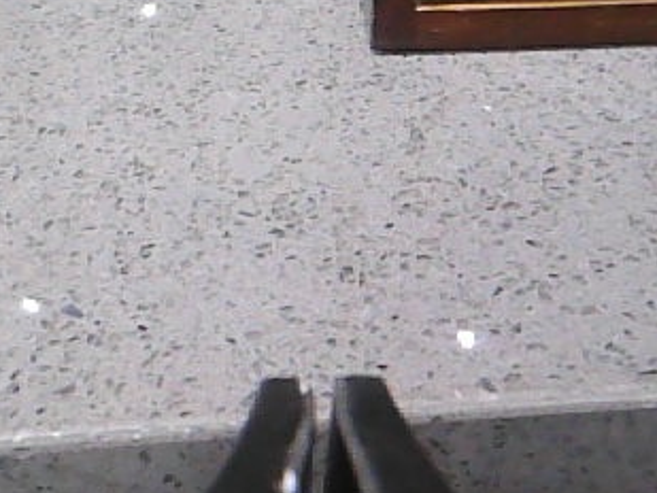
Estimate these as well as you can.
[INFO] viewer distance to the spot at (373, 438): 0.099 m.
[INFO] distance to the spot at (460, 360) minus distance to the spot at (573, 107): -0.066 m.
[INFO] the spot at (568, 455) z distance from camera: 0.199 m.
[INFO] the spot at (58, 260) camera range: 0.224 m.
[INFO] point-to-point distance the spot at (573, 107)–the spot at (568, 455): 0.103 m.
